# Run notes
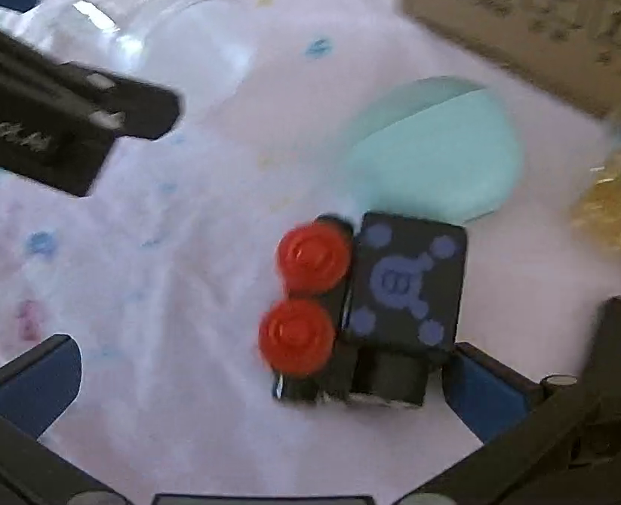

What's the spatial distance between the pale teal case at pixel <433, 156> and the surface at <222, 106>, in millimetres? Best guess: 84mm.
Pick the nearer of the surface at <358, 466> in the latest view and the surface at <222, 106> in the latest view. the surface at <358, 466> in the latest view
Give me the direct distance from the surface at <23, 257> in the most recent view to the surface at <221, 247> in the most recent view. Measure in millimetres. It's about 75mm.
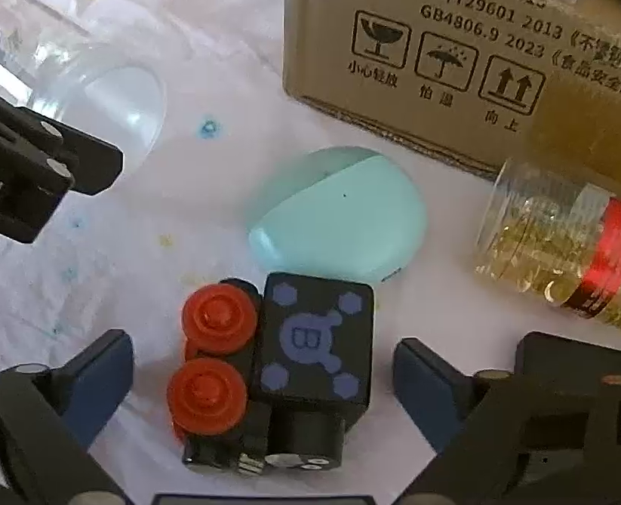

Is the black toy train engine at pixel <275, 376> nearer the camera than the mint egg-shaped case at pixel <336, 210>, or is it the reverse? Going with the black toy train engine.
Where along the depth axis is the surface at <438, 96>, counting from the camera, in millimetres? Roughly 191mm.
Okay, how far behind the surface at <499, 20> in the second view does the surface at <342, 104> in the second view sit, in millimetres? It's 57mm farther away.
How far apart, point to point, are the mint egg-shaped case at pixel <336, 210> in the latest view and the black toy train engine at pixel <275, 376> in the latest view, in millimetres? The distance is about 58mm.
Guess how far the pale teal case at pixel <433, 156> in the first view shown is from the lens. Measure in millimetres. Somewhere near 159mm.
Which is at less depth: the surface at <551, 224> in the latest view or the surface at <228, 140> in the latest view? Closer: the surface at <551, 224> in the latest view
